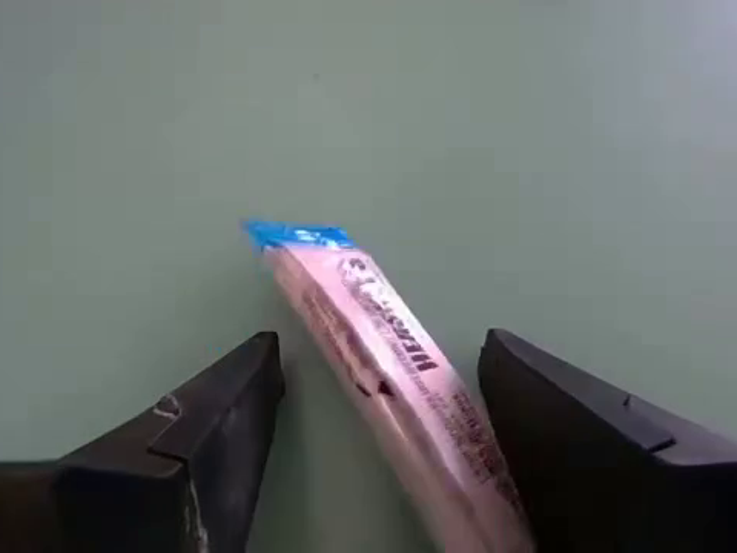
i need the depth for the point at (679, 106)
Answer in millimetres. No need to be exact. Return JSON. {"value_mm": 149}
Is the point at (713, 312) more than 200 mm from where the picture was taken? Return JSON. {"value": false}
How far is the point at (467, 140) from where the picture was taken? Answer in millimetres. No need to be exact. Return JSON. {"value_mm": 148}
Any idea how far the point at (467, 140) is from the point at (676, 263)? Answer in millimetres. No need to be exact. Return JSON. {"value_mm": 63}
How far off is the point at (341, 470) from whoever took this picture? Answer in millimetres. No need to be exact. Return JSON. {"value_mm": 105}
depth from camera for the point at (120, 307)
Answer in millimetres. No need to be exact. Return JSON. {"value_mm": 126}
